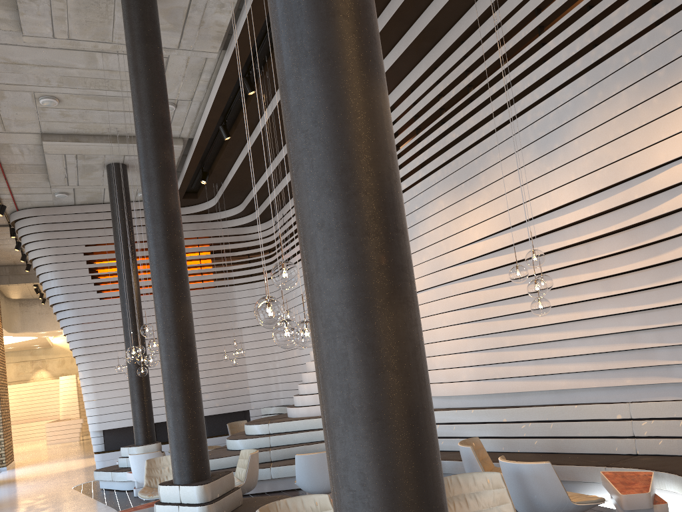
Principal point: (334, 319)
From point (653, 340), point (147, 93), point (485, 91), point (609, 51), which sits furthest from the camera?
point (485, 91)

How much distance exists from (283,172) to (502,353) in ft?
21.3

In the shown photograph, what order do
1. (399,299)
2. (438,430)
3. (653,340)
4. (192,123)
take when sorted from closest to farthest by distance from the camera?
(399,299), (653,340), (438,430), (192,123)

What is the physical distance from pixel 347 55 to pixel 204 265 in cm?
1286

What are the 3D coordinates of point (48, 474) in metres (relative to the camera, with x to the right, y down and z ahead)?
(-6.86, 3.72, 14.13)

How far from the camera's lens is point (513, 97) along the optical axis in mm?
6043

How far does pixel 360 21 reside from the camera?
193 centimetres

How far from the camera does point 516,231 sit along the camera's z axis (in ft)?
20.4

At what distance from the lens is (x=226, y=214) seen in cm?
1427

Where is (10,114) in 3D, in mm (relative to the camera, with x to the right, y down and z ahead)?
(-4979, -3153, 9028)

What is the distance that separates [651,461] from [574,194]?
263 cm

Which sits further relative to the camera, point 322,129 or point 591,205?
point 591,205

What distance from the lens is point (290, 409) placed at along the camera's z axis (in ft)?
32.3

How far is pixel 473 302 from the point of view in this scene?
23.3 feet

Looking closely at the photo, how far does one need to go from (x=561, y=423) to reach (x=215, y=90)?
6726 millimetres

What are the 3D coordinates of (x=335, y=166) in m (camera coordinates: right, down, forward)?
(0.00, -0.48, 1.86)

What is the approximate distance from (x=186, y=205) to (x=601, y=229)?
10.8 metres

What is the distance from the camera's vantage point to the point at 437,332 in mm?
7739

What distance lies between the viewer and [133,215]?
547 inches

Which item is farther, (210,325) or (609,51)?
(210,325)

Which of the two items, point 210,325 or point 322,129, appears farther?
point 210,325

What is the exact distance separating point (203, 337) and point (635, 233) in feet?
35.2

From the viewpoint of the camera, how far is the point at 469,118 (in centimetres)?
670
